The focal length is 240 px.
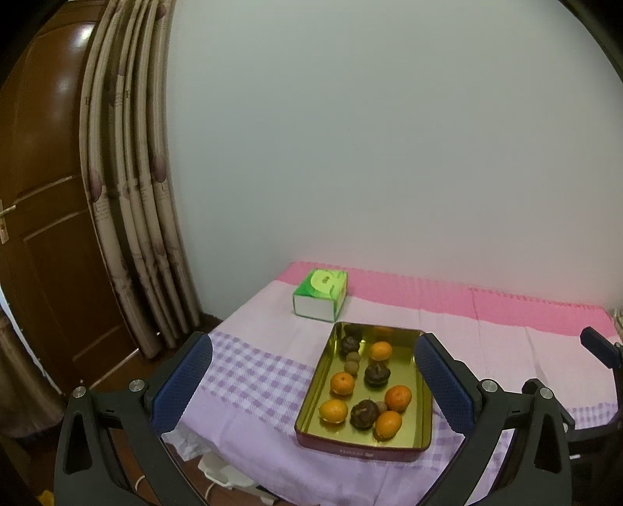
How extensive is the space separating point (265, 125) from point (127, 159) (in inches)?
24.82

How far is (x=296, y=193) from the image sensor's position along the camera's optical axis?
709 mm

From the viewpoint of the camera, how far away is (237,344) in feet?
1.462

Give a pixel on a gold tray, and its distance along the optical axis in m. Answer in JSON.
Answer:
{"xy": [319, 389], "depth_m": 0.345}

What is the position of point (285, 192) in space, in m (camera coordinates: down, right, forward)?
(-0.221, -0.082, 0.724)

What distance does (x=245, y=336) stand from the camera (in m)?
0.472

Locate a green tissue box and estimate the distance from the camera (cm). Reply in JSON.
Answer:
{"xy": [321, 290], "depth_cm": 51.4}

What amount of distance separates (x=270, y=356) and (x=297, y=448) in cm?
19.3

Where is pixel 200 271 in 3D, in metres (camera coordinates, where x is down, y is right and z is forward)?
(0.039, -0.556, 1.109)

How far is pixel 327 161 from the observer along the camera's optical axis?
62.5 cm

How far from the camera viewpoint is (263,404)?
318 mm

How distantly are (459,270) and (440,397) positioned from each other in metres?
0.623

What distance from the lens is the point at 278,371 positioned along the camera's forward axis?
386 mm

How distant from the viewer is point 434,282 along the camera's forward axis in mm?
624

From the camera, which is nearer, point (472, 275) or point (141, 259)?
point (472, 275)

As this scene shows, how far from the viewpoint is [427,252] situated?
606 millimetres

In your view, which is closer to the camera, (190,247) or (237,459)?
(237,459)

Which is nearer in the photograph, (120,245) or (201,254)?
(120,245)

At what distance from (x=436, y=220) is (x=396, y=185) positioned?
5.42 inches
